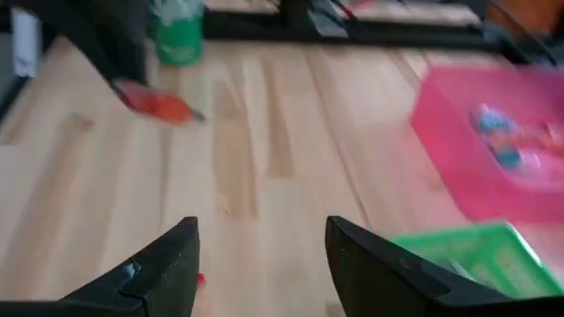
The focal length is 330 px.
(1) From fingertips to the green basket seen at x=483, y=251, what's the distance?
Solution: 23.9 centimetres
